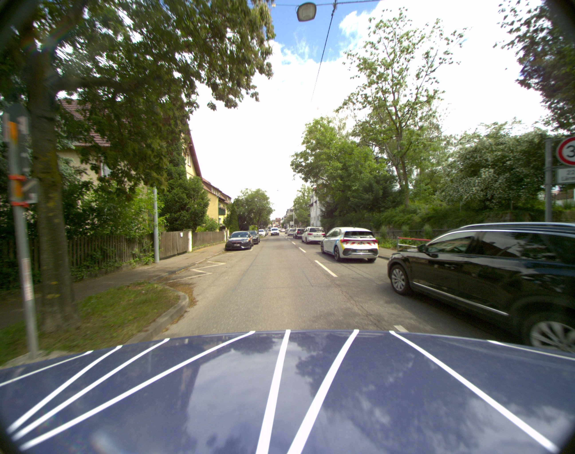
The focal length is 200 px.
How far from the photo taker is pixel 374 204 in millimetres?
19766

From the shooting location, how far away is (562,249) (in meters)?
2.05

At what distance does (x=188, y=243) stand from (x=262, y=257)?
544 centimetres

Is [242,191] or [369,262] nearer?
[369,262]

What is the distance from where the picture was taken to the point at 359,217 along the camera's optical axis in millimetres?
23829

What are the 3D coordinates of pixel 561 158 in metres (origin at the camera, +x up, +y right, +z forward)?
(1.40, 5.41, 4.00)

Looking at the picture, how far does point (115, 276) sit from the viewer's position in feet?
23.5

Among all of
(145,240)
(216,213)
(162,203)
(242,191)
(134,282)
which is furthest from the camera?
(242,191)

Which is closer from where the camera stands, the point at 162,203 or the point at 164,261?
the point at 164,261

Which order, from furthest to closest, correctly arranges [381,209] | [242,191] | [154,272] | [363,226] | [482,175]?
[242,191] > [363,226] > [381,209] > [482,175] > [154,272]

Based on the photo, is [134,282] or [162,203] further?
[162,203]

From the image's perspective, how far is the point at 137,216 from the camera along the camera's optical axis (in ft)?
28.1

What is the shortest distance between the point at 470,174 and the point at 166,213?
18.1 m

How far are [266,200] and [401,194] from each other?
62.8 ft

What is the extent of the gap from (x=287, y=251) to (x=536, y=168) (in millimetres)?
11548

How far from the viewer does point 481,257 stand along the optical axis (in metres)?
2.81

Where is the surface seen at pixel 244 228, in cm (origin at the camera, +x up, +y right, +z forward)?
(19, -833, 3773)

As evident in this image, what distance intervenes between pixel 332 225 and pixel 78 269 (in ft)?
96.8

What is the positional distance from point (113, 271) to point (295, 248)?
1066 cm

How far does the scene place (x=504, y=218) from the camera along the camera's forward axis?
9161 mm

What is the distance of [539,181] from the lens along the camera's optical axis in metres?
8.91

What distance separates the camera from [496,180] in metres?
9.73

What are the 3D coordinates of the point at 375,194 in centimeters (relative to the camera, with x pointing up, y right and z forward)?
(321, 812, 1886)
